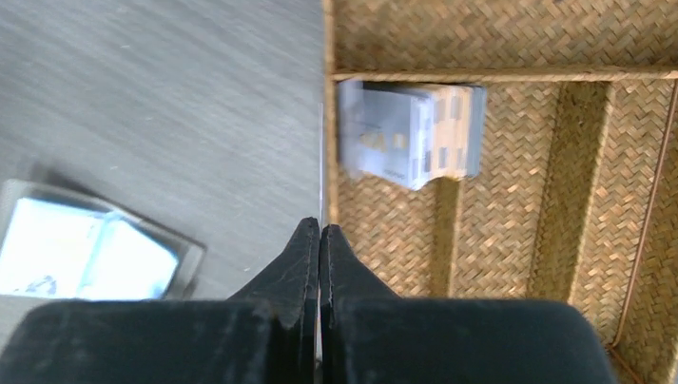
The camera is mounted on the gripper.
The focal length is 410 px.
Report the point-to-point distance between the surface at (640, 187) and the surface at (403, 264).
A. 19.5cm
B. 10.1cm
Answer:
A
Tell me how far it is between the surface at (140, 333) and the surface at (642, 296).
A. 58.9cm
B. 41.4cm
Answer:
B
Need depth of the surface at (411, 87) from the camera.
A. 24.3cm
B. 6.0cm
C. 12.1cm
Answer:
A
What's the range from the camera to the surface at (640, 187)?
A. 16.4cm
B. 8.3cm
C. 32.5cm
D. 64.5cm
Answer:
C
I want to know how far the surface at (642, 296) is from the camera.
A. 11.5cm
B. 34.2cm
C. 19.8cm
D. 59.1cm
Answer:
B
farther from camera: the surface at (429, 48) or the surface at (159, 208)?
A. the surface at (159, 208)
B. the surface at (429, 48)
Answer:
A
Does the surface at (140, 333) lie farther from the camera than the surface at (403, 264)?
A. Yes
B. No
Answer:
B
